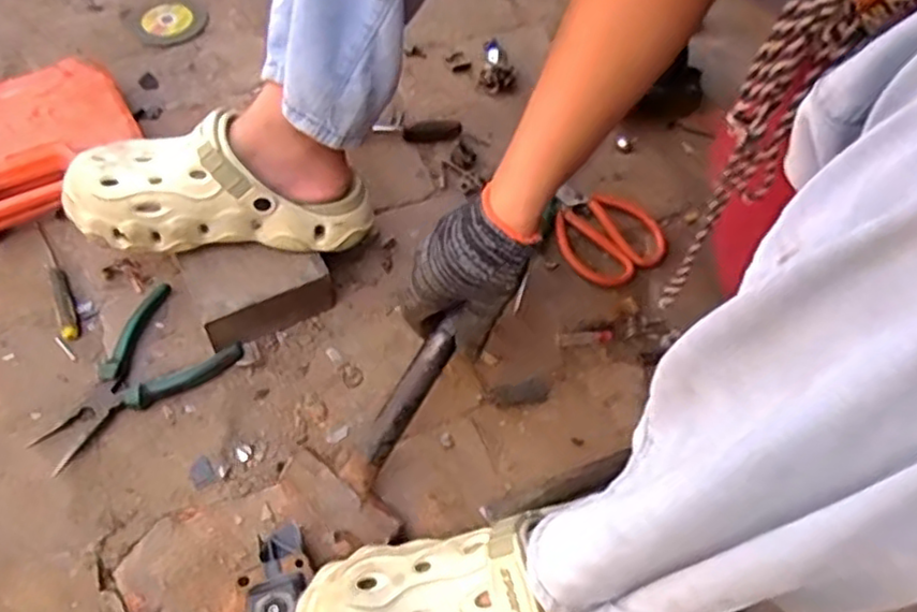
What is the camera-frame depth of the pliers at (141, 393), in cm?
63.3
